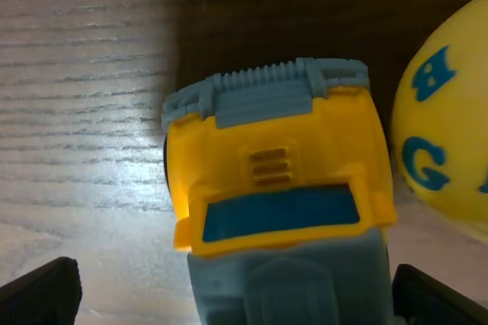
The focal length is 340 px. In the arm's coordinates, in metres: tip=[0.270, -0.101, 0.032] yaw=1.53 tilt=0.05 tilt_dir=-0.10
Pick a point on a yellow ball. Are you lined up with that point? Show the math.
Yellow ball: at (483, 108)
Going straight down, the gripper lands at: (229, 289)
Error right in the picture: about 0.050 m
Error up in the picture: about 0.054 m
Picture right, in the arm's axes = (cos(yaw), sin(yaw)) = (cos(1.53), sin(1.53)) = (0.041, 0.999)
Picture up, in the arm's axes = (-sin(yaw), cos(yaw)) = (-0.999, 0.041)
Move = error right * picture right + error up * picture up = 0.050 * (0.041, 0.999) + 0.054 * (-0.999, 0.041) = (-0.052, 0.052) m
Goal = tip + move = (0.270, -0.101) + (-0.052, 0.052) = (0.218, -0.049) m
Distance to move = sqrt((-0.052)^2 + 0.052^2) = 0.074 m
Lined up (within 0.02 m)? 0.074 >= 0.02, so no
